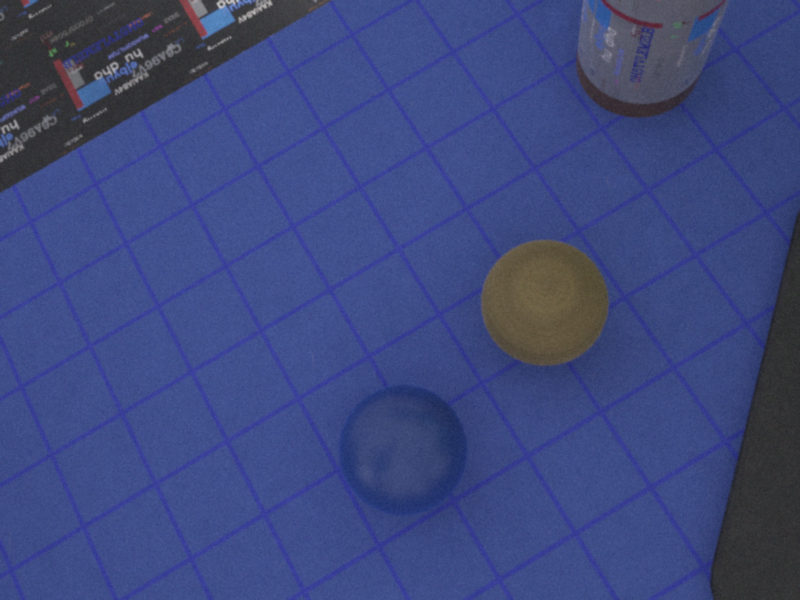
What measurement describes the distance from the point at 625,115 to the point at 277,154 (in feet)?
0.59

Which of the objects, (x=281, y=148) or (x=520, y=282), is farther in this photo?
(x=281, y=148)

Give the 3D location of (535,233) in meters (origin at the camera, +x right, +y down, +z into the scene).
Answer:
(0.067, -0.033, 0.444)

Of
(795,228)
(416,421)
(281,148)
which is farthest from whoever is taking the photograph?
(281,148)

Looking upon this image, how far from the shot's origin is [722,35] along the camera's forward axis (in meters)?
0.46

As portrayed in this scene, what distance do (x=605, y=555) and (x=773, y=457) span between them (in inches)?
3.35

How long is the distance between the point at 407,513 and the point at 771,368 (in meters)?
0.18

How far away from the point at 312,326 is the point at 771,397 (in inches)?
8.50

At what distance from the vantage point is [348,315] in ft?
1.46

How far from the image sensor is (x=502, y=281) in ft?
1.27

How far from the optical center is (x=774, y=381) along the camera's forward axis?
401mm

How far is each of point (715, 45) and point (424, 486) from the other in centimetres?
27.2

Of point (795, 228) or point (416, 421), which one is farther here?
point (795, 228)

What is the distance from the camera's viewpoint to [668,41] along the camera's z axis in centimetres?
38.5

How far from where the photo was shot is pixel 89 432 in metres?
0.44

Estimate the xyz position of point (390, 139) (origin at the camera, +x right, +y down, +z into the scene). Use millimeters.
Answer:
(-5, -84, 467)

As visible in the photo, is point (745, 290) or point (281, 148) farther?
point (281, 148)

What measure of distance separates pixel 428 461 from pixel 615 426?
9.9 centimetres

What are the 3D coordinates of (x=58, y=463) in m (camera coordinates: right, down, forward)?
(-0.168, 0.081, 0.442)

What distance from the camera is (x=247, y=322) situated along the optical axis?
0.45 m

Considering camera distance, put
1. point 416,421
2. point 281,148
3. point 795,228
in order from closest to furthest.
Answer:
point 416,421
point 795,228
point 281,148

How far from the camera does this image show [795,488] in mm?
388

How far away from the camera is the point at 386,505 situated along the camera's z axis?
0.38 metres
